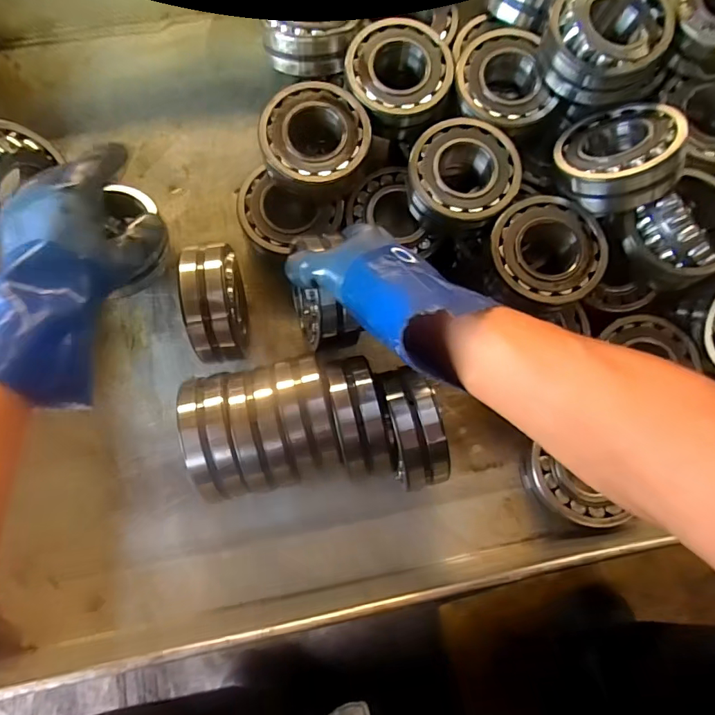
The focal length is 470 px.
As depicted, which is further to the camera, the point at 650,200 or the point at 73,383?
the point at 650,200

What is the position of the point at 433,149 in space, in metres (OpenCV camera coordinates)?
(0.080, -0.219, 0.496)

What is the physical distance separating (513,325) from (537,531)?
29.5 centimetres

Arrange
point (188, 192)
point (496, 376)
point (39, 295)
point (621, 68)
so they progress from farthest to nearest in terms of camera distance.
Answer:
point (188, 192), point (621, 68), point (39, 295), point (496, 376)

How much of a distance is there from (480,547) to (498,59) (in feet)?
1.710

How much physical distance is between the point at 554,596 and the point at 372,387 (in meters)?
0.385

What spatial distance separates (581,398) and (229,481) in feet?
0.950

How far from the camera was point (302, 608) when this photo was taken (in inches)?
18.57

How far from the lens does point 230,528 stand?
485 millimetres

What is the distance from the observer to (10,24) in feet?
1.948

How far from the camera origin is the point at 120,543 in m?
0.479

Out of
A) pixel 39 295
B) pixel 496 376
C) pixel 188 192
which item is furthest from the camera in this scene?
pixel 188 192

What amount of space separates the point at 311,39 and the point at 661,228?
1.406 feet

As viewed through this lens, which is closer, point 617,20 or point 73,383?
point 73,383

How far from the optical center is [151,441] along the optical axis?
1.659ft

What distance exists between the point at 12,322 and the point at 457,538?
43.9 cm

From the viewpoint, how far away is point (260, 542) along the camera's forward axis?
484mm

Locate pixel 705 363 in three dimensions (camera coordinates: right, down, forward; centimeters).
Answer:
(37.1, 0.6, 49.9)

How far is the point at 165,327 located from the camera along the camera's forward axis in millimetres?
533

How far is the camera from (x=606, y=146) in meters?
0.488

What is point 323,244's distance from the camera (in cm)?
43.3

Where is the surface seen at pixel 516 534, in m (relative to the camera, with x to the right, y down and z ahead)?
(0.166, 0.185, 0.487)

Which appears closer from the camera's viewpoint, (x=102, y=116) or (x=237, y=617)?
(x=237, y=617)
